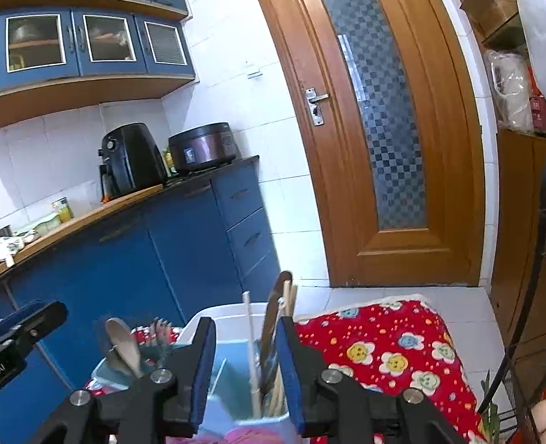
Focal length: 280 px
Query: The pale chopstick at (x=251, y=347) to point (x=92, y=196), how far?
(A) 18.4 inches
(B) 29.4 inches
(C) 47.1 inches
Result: (C)
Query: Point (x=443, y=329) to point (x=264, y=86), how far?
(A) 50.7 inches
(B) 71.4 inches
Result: (A)
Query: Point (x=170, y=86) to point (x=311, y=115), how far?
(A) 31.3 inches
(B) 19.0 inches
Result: (A)
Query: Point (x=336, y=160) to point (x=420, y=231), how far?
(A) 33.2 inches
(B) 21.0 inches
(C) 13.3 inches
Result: (B)
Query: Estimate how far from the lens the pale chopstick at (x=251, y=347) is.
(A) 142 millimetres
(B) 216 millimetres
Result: (B)
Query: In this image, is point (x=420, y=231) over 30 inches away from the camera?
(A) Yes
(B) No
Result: (A)
